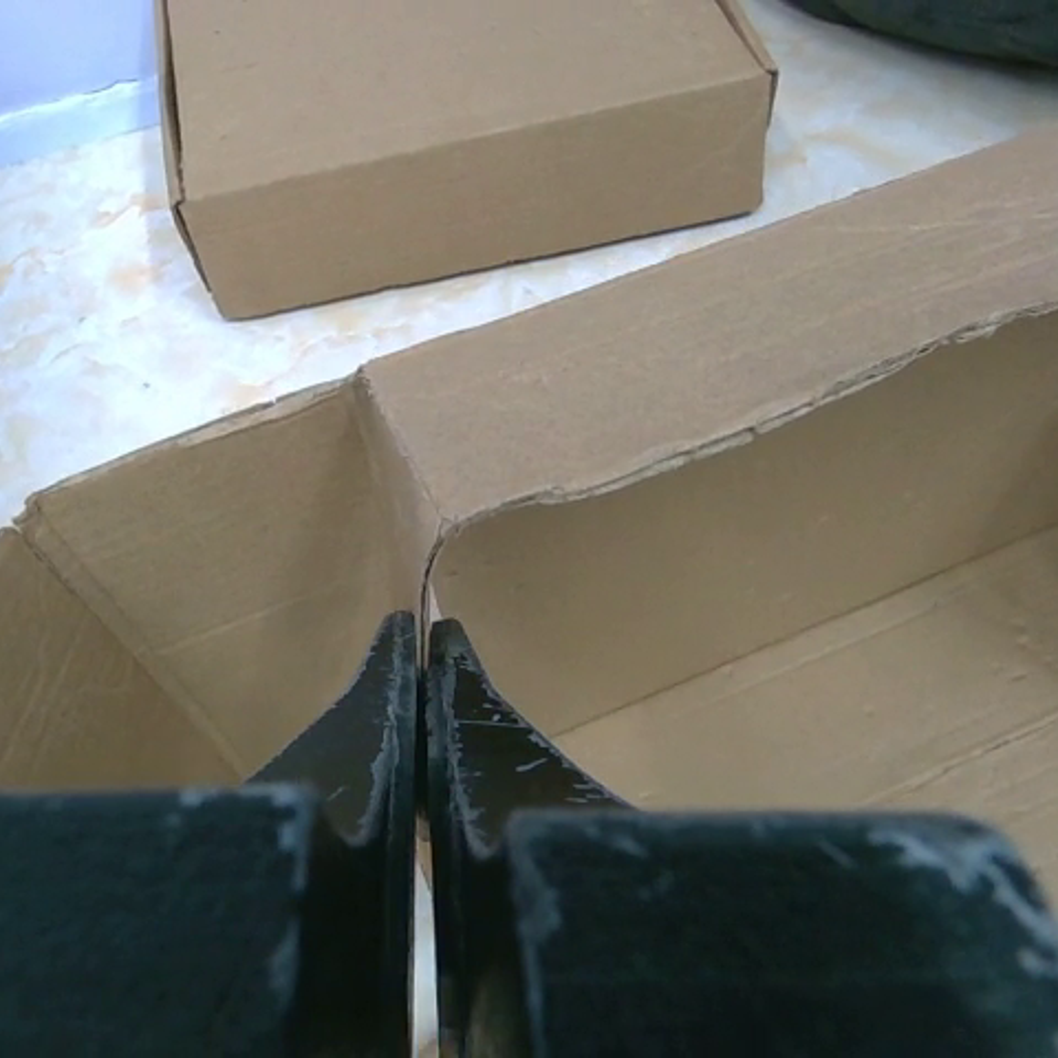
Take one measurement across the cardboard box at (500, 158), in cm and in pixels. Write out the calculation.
True size ≈ 26.2 cm
Edge pixels: (166, 158), (761, 158)
Size in pixels = 761 - 166 = 595 px
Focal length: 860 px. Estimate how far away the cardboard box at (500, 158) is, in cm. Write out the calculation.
Depth = focal length × true size / size in pixels = 860 × 26.2 / 595 = 37.9 cm
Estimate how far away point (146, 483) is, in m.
0.184
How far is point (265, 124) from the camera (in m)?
0.374
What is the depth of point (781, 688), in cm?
28.9
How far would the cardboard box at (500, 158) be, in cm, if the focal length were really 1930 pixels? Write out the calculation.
Depth = focal length × true size / size in pixels = 1930 × 26.2 / 595 = 85.0 cm
